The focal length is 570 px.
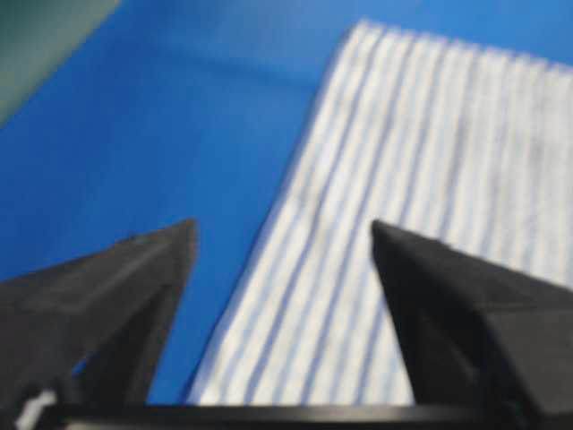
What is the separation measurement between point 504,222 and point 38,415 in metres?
0.35

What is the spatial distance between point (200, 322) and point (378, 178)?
0.16m

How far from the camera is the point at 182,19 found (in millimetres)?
498

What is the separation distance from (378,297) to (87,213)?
0.20 meters

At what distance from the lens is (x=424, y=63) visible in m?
0.47

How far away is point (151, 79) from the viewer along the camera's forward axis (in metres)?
0.45

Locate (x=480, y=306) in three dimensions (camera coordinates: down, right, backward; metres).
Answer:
(0.016, 0.034, -0.094)

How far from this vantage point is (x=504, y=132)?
42.7 centimetres

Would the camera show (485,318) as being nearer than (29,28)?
Yes

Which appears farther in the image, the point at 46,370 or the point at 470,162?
the point at 470,162

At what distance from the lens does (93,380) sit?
12.6 cm

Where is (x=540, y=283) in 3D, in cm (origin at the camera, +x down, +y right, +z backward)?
(1.3, 4.8, -10.4)

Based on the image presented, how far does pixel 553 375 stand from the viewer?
3.42 inches

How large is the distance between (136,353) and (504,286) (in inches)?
3.17

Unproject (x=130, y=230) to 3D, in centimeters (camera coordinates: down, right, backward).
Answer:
(1.3, -9.5, -37.1)

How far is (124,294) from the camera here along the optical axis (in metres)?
0.11

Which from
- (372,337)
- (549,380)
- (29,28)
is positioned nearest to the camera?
(549,380)

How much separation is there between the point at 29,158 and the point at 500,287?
371mm

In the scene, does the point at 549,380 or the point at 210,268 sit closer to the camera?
the point at 549,380

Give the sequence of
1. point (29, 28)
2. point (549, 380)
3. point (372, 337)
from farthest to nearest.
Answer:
1. point (29, 28)
2. point (372, 337)
3. point (549, 380)

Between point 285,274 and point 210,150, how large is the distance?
11.3 cm

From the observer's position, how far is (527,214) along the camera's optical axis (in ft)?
1.26

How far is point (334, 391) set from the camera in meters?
0.31
